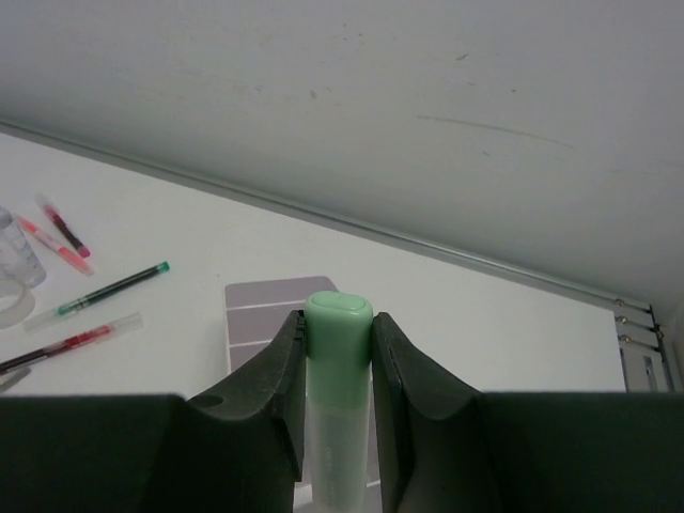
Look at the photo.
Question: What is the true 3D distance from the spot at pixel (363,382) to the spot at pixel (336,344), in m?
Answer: about 0.019 m

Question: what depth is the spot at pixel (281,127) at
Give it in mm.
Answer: about 553 mm

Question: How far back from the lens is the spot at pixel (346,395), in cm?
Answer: about 14.3 cm

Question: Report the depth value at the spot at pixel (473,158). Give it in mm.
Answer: about 490 mm

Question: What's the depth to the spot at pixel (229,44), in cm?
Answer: about 50.8 cm

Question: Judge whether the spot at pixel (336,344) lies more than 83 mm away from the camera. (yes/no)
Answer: yes

